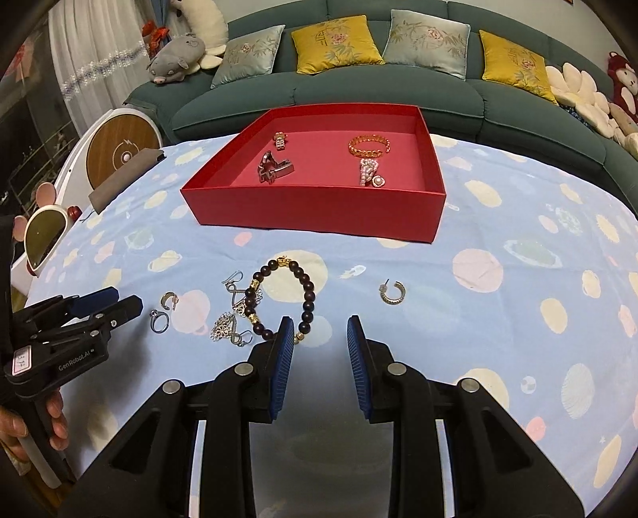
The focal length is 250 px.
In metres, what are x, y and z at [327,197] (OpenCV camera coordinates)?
(0.006, -0.046, 0.180)

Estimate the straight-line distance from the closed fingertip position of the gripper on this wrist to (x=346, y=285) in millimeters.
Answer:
56

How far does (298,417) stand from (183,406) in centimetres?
8.8

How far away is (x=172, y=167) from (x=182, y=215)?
201 millimetres

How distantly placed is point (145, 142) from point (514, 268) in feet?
4.635

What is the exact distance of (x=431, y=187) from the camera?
201mm

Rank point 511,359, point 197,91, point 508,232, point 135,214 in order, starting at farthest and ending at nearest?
point 197,91
point 135,214
point 508,232
point 511,359

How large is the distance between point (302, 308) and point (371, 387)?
103 mm

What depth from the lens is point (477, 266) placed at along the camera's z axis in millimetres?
171

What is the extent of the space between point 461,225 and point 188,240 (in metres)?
0.276

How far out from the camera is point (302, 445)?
0.111 metres

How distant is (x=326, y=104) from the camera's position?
1.076ft

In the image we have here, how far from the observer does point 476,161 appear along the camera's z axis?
0.876 feet

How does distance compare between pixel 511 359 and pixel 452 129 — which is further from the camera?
pixel 452 129

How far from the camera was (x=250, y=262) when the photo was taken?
20.6cm

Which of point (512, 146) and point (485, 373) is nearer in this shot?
point (485, 373)

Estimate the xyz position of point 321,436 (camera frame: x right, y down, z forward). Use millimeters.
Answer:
(1, 102, 114)

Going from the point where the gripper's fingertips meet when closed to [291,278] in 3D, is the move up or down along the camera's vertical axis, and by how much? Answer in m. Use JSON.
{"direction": "up", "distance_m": 0.021}

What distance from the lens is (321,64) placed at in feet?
2.922

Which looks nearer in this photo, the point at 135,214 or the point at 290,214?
the point at 290,214

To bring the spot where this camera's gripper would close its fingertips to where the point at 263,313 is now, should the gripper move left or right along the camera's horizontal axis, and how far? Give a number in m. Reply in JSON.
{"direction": "left", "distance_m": 0.042}

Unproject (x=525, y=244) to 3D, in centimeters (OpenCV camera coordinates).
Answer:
(19.8, -1.3, 17.4)

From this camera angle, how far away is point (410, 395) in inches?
2.45

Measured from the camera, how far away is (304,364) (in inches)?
5.71

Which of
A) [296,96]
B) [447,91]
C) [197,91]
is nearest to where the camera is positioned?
[447,91]

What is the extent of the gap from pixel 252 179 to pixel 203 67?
4.635 feet

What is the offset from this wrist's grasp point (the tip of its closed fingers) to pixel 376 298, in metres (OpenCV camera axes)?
(0.039, -0.008, 0.039)
